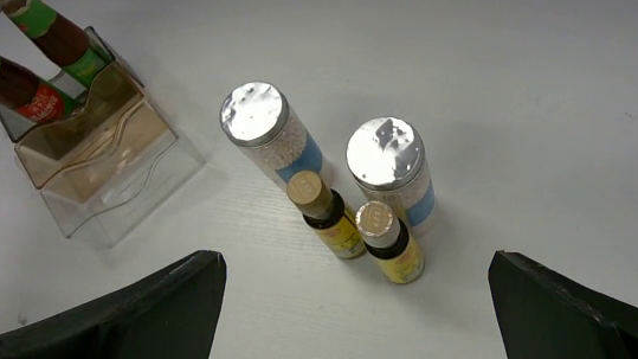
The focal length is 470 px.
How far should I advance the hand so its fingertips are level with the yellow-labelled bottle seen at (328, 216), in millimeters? 149 millimeters
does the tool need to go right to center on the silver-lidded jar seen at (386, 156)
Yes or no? yes
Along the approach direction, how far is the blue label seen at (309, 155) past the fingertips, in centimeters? 23.5 centimeters
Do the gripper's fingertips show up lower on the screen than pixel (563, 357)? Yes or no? no
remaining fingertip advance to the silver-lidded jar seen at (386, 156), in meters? 0.162 meters
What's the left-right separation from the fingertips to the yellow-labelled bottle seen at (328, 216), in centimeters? 2.2 centimeters to the left
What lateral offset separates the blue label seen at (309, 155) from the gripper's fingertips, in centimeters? 4.4 centimeters to the left
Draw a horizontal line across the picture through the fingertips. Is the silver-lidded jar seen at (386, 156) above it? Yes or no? yes
